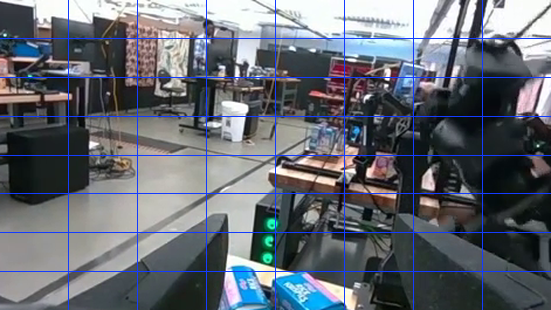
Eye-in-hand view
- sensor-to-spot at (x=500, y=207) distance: 0.35 m.
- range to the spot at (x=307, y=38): 5.36 m.
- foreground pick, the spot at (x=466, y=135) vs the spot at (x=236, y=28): The spot at (x=466, y=135).
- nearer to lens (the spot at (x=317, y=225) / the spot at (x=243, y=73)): The spot at (x=317, y=225).
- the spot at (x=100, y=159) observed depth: 3.75 m.
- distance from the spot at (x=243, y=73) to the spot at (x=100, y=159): 2.54 m.
